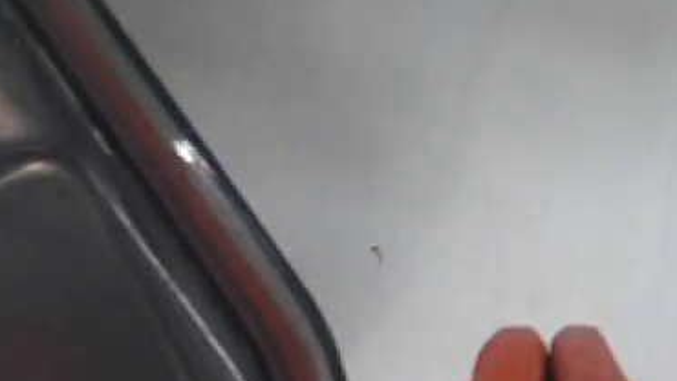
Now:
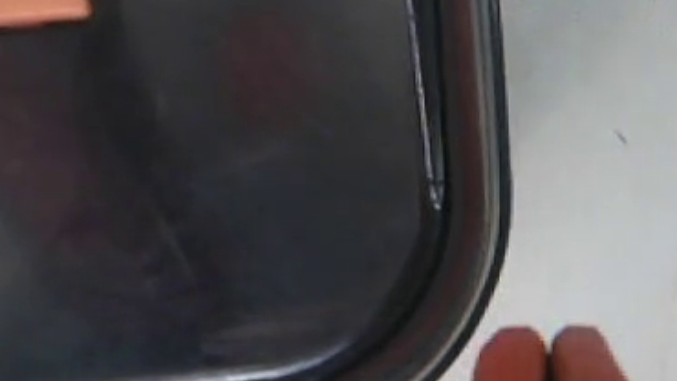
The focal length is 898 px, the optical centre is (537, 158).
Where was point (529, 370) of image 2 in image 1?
on the gripper
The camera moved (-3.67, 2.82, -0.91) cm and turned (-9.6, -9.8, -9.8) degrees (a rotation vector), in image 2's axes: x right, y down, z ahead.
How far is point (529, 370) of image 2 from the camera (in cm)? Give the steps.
In image 1: it moves with the camera, so can't triangulate
Depth by eye ~ 10.2 cm
